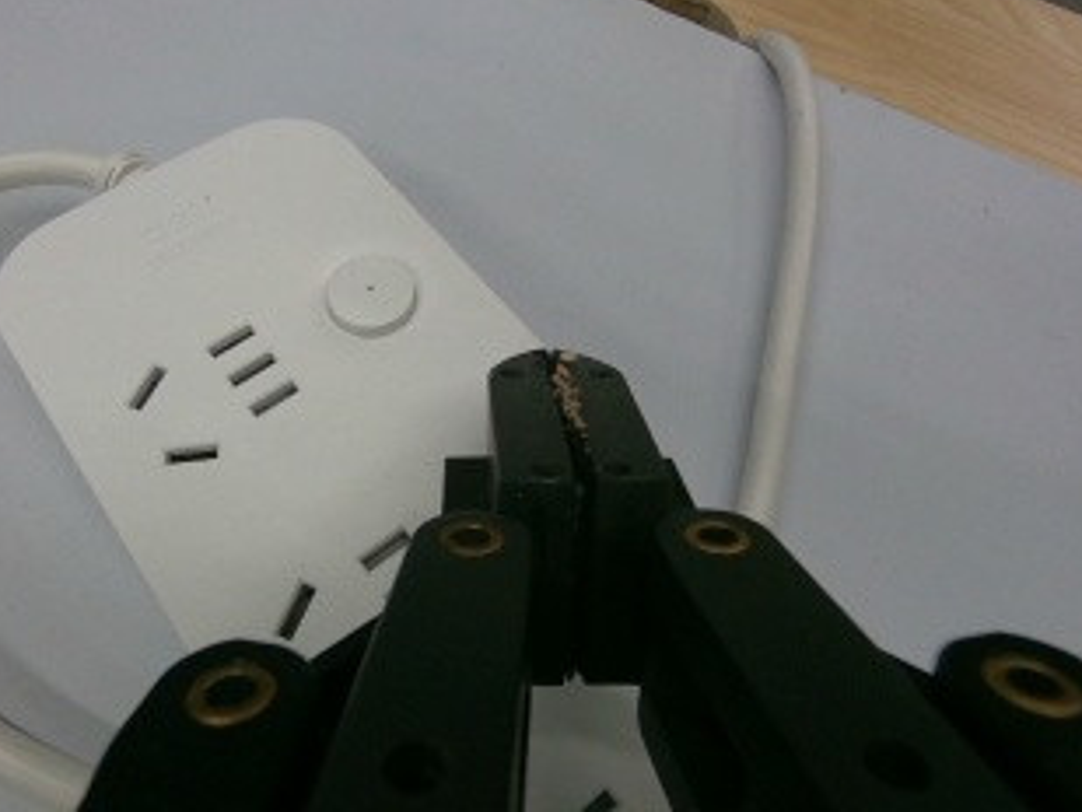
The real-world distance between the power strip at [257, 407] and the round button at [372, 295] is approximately 2.5 centimeters.
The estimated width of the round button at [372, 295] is 1.5 centimeters.
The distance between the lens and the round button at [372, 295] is 12.0 centimeters.
